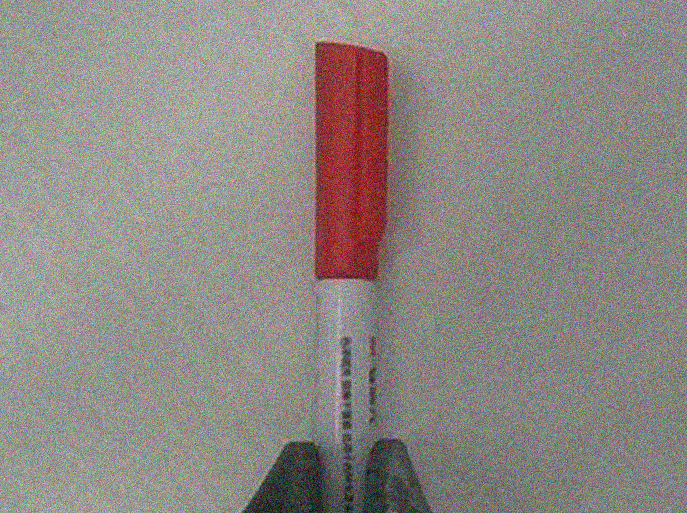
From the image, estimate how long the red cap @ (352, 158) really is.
38 mm
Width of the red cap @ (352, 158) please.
12 mm
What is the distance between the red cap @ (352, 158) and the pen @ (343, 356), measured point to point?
32 mm
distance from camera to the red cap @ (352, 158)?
143 mm
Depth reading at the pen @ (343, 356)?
145 mm
